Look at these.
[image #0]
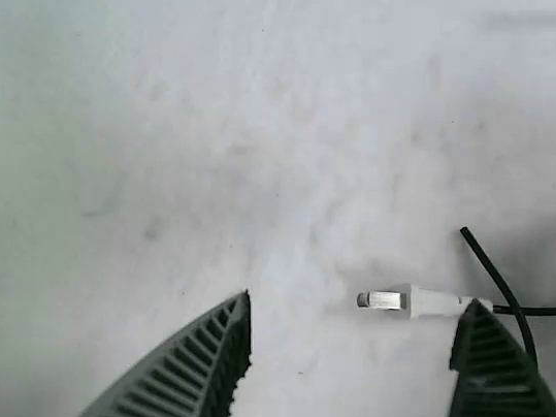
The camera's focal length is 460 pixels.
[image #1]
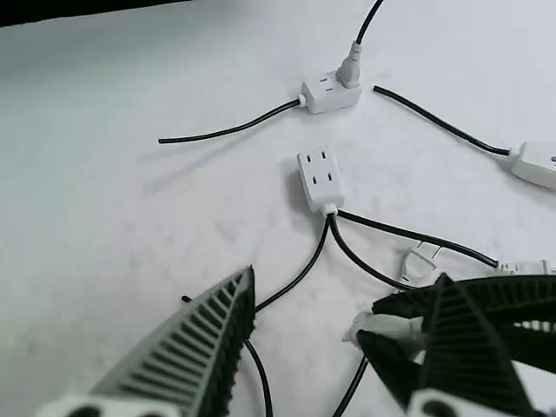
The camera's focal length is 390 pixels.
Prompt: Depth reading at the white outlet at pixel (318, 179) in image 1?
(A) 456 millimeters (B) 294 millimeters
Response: (B)

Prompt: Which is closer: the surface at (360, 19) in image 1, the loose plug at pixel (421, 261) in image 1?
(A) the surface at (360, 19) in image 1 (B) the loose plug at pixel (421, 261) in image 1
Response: (B)

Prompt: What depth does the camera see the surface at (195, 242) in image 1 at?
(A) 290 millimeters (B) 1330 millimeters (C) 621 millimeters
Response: (A)

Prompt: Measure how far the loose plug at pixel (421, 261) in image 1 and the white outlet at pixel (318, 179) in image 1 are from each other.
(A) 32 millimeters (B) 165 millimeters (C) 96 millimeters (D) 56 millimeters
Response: (C)

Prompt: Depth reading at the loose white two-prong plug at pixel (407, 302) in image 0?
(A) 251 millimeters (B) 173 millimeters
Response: (B)

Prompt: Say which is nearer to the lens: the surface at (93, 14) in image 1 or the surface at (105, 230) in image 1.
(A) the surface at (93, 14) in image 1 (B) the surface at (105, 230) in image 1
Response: (B)

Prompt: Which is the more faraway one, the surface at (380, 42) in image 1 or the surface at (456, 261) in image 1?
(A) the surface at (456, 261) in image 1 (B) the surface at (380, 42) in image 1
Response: (B)

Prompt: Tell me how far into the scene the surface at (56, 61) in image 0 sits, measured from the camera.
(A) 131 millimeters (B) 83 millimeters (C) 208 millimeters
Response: (C)

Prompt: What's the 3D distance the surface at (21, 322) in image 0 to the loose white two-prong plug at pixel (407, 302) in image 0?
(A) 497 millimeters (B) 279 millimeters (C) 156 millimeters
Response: (C)

